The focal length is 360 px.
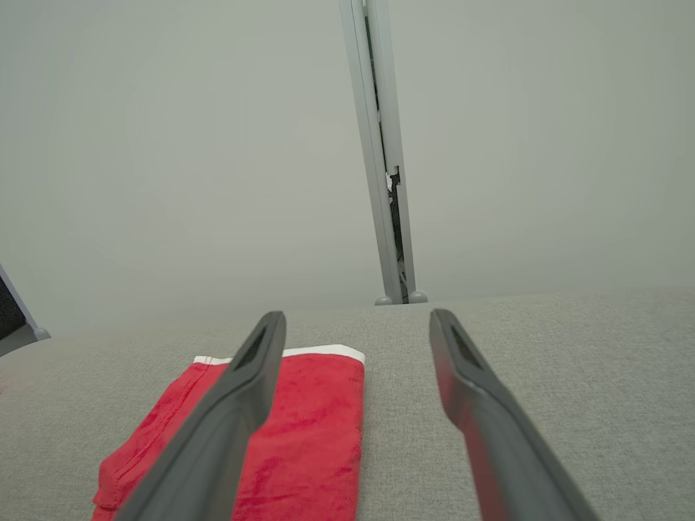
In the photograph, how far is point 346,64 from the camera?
0.62 metres

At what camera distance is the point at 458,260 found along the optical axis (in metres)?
0.72

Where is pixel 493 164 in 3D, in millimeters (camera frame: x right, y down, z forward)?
(257, -169, 639)

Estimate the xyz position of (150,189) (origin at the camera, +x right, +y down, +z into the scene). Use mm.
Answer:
(-414, -147, 759)

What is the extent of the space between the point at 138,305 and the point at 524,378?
89.2 cm

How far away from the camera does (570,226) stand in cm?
65.0

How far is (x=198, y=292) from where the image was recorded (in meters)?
0.83

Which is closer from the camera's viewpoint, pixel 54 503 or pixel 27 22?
pixel 54 503

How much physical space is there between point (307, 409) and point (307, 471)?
53mm

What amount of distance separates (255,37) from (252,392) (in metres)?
0.69

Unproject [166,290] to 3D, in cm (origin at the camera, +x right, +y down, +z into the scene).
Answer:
(-43.1, 7.2, 84.7)

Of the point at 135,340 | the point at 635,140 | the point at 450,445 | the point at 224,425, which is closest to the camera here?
the point at 224,425

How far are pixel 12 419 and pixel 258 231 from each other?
0.49 m

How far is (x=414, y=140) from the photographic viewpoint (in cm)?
65.2

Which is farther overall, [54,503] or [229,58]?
[229,58]

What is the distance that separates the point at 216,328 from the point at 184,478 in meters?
0.46

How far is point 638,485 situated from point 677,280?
2.147 ft

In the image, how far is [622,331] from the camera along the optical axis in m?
0.32

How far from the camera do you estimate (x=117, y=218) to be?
2.611 ft

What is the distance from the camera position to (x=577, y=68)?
0.57m

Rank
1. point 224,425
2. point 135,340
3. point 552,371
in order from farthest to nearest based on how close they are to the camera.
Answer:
point 135,340 → point 552,371 → point 224,425

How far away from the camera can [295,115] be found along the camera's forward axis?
2.175 ft

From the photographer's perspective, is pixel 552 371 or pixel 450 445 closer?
pixel 450 445
